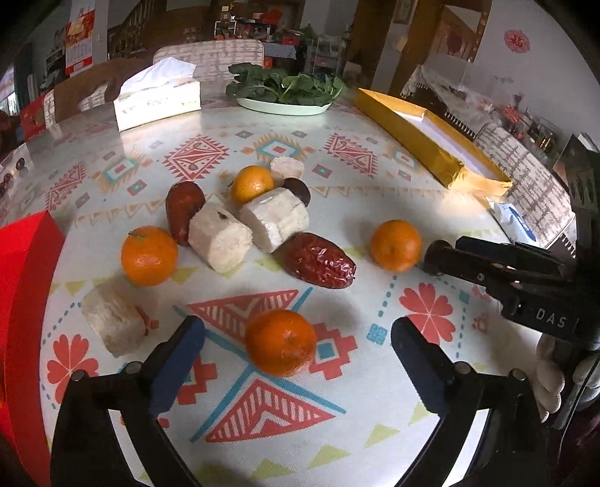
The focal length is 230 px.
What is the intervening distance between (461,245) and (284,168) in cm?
16.9

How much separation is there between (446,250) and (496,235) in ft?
0.629

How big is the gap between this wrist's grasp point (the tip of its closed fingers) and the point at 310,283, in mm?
19

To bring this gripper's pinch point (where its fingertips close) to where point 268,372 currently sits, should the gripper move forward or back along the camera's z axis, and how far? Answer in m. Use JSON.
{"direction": "back", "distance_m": 0.036}

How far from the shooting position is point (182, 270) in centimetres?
13.3

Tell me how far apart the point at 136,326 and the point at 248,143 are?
219 mm

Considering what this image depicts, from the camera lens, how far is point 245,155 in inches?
8.72

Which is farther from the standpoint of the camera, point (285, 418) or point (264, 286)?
point (264, 286)

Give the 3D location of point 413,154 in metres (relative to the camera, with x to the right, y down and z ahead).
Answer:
(0.178, -0.153, 0.304)

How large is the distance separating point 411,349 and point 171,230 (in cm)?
14.6

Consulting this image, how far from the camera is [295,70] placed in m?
2.900

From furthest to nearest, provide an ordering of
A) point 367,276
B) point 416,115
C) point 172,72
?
point 416,115
point 172,72
point 367,276

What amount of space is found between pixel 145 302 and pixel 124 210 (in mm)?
94

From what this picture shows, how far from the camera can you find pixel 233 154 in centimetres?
21.9

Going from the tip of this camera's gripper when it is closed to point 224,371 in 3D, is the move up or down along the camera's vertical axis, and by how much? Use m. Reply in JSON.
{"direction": "down", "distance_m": 0.026}

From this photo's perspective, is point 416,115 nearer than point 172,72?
No

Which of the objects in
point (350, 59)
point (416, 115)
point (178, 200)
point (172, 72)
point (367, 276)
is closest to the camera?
point (178, 200)

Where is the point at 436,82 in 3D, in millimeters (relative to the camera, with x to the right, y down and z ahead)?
(953, -1177, 1054)

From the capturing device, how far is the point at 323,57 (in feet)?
8.749

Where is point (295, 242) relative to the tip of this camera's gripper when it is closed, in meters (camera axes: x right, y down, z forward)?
(-0.001, -0.041, 0.001)

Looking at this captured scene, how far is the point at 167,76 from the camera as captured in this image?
0.780 ft

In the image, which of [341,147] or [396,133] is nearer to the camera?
[341,147]

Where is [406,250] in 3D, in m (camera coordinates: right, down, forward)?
(0.069, -0.001, 0.136)

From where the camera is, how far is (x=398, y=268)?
0.143 metres

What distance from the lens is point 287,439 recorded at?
0.086 metres

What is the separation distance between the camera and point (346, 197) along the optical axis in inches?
7.99

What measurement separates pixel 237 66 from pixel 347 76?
3.470 meters
